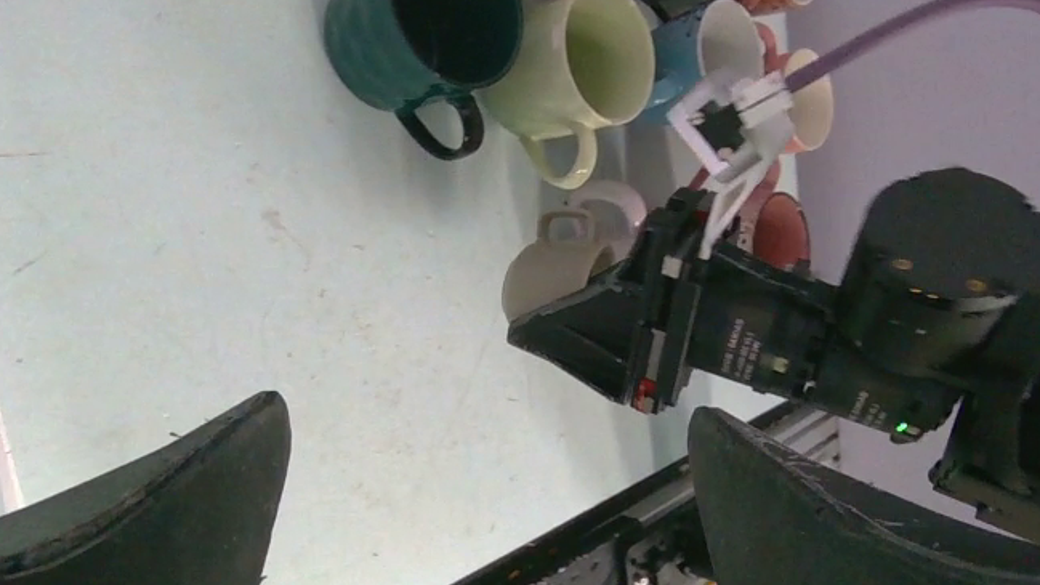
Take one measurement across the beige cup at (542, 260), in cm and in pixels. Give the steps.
Physical size ≈ 6.0 cm
Edges: (505, 279), (598, 232)
Apparent size = √((598 − 505)² + (279 − 232)²) = 104 px
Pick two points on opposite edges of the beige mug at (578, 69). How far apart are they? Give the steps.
Physical size ≈ 11.5 cm
Edges: (521, 142), (633, 0)
Apparent size = √((633 − 521)² + (142 − 0)²) = 181 px
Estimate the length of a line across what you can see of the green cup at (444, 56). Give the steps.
Physical size ≈ 10.8 cm
Edges: (329, 56), (515, 56)
Apparent size = 515 − 329 = 186 px
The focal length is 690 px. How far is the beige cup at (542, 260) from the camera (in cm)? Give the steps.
Distance from the camera = focal length × physical size ÷ apparent size = 690 × 6.0 ÷ 104 = 39.8 cm
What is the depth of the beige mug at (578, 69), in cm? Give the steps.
Distance from the camera = focal length × physical size ÷ apparent size = 690 × 11.5 ÷ 181 = 43.8 cm
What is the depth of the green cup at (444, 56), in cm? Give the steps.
Distance from the camera = focal length × physical size ÷ apparent size = 690 × 10.8 ÷ 186 = 40.1 cm
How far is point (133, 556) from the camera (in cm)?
9.0
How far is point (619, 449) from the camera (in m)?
0.596
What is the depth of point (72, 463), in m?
0.335
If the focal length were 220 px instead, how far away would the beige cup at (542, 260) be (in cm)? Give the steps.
Distance from the camera = focal length × physical size ÷ apparent size = 220 × 6.0 ÷ 104 = 12.7 cm
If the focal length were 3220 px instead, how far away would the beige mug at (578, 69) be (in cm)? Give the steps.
Distance from the camera = focal length × physical size ÷ apparent size = 3220 × 11.5 ÷ 181 = 204.6 cm
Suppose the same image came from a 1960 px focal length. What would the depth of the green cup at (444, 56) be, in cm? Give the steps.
Distance from the camera = focal length × physical size ÷ apparent size = 1960 × 10.8 ÷ 186 = 113.8 cm
